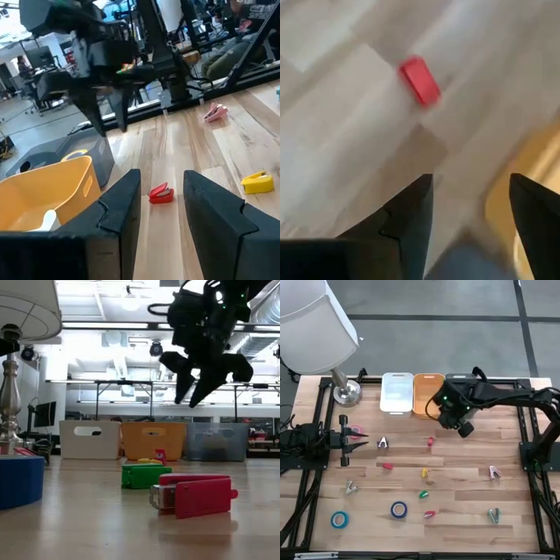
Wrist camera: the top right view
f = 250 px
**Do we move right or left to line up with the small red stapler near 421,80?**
Left!

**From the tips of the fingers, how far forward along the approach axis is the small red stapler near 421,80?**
10.2 cm or so.

